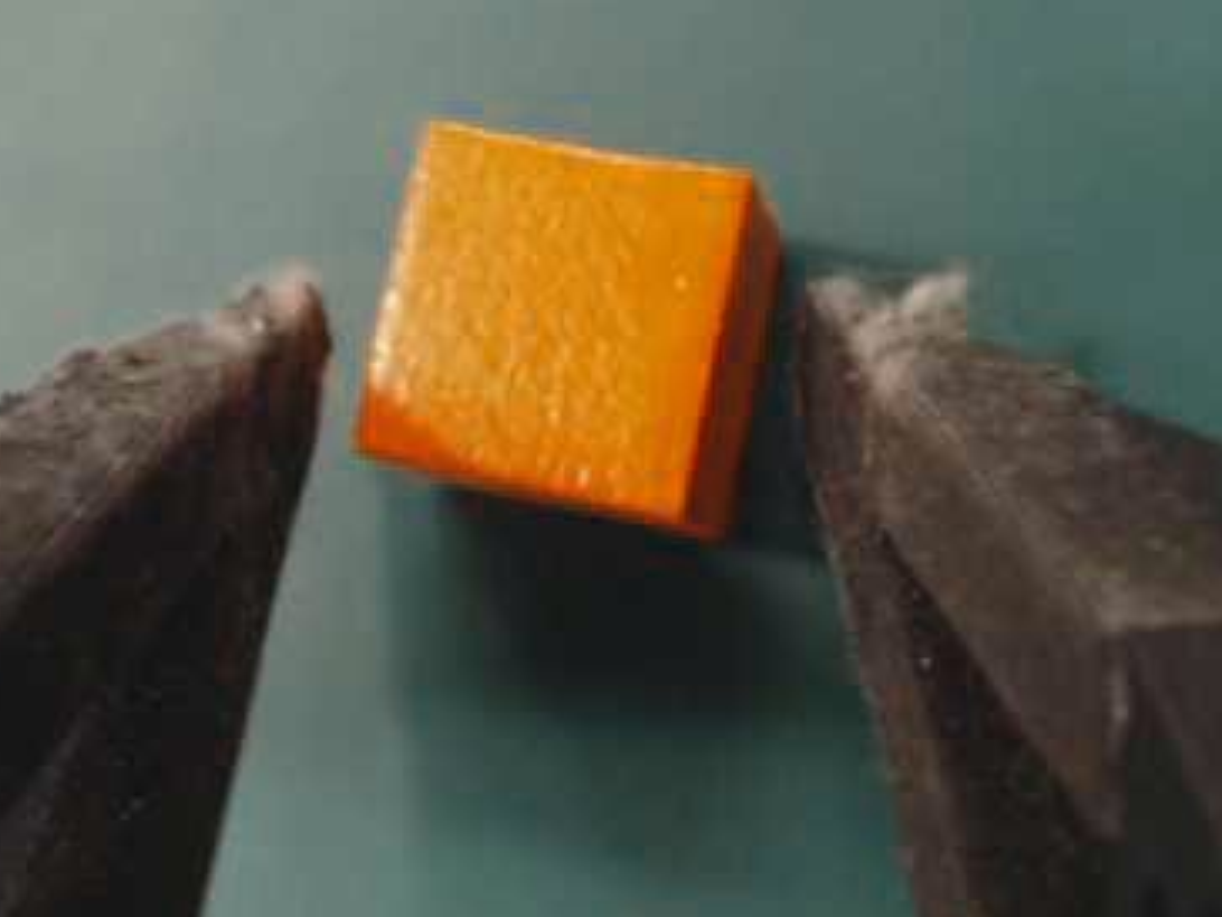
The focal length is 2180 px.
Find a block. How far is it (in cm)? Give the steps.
Position in the image: (569, 327)
Endpoints: (539, 502), (609, 153)
Apparent span = sqrt((609 - 539)^2 + (502 - 153)^2) = 356 px
True span ≈ 2.2 cm
Depth = focal length * true span / apparent span = 2180 * 2.2 / 356 = 13.5 cm
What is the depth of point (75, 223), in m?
0.17
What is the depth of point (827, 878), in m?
0.16
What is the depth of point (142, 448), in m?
0.10
